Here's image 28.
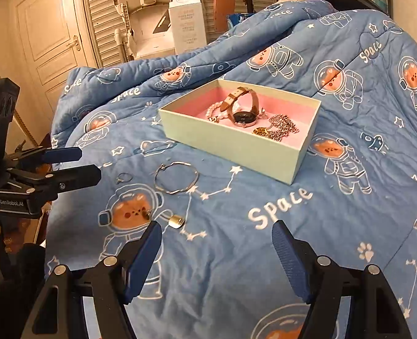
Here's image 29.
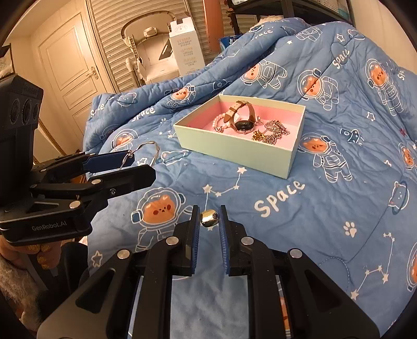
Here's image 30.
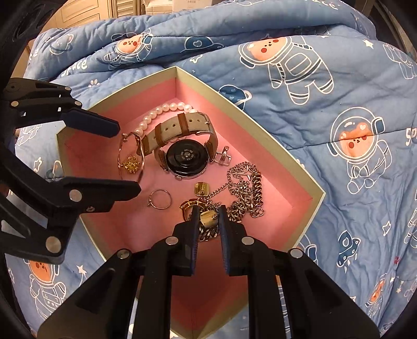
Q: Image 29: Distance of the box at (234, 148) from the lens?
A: 21.7 cm.
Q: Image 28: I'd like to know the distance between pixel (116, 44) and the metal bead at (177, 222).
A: 151.1 cm.
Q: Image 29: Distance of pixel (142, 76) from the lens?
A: 105.7 cm.
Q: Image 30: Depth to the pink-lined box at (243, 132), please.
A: 14.3 cm.
